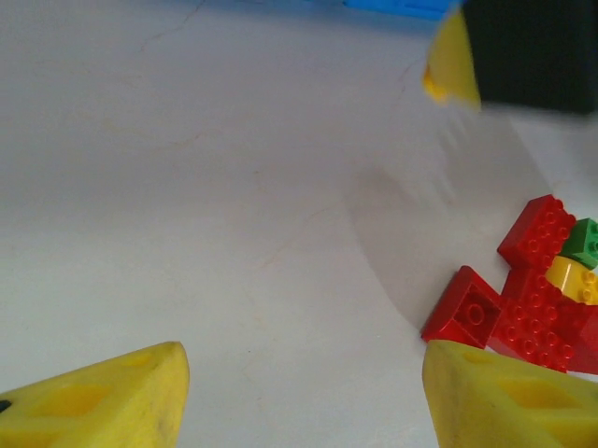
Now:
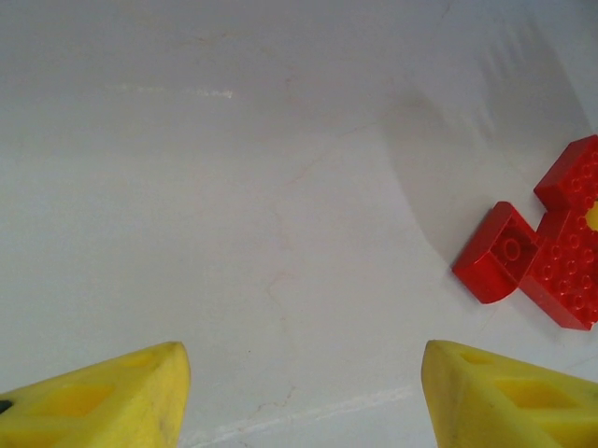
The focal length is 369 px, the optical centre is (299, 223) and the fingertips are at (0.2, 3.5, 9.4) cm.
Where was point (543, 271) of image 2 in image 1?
[507, 332]
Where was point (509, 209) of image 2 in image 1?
[471, 274]
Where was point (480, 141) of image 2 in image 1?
[441, 208]
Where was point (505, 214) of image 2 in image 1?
[467, 279]
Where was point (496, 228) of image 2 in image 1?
[460, 293]
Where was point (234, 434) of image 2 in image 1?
out of view
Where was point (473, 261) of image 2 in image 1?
[439, 329]
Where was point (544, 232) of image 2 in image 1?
[508, 293]
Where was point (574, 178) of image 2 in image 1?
[531, 239]
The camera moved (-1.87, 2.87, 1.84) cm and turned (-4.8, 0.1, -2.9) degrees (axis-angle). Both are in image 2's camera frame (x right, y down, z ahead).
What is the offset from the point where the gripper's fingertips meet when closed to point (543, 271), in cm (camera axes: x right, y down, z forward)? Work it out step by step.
Same point in image 1: (507, 332)
Lens distortion: small
With the camera's turn undone = (507, 332) rotated by (4.8, -0.1, 2.9) degrees = (497, 309)
Shift in x = 497 − 543 = -46 px
Pixels from centre = 497 − 299 = 198 px
Depth = (focal length × move right − pixels from centre × move ahead) ÷ shift = (369 × (-1.87) − 198 × 1.84) ÷ (-46) = (-690.03 − 364.32) ÷ (-46) = -1054.35 ÷ (-46) = 22.9 cm
Right of the camera ≈ 15.4 cm
Down from the camera ≈ 3.0 cm
From the fingertips = (right, down, depth) − fingertips = (15.4, 3.0, 22.9) − (0.2, 3.5, 9.4) = (15.2, -0.5, 13.5) cm
Is that point where the fingertips would close? no
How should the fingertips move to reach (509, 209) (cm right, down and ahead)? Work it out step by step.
Same point in image 1: (471, 274)
Lens distortion: small
With the camera's turn undone = (471, 274) rotated by (4.8, -0.1, 2.9) degrees = (467, 251)
Shift in x = 467 − 509 = -42 px
Pixels from centre = 467 − 299 = 168 px
Depth = (focal length × move right − pixels from centre × move ahead) ÷ shift = (369 × (-1.87) − 168 × 1.84) ÷ (-42) = (-690.03 − 309.12) ÷ (-42) = -999.15 ÷ (-42) = 23.8 cm
Right of the camera ≈ 13.7 cm
Down from the camera ≈ -0.9 cm
From the fingertips = (right, down, depth) − fingertips = (13.7, -0.9, 23.8) − (0.2, 3.5, 9.4) = (13.5, -4.4, 14.4) cm
Is that point where the fingertips would close? no
